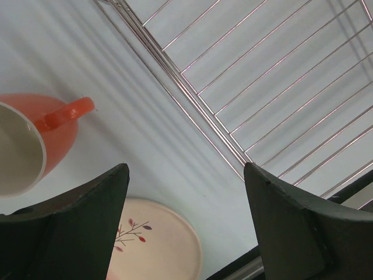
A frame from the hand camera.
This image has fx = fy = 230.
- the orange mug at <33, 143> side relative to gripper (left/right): Left
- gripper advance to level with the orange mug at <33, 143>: 79mm
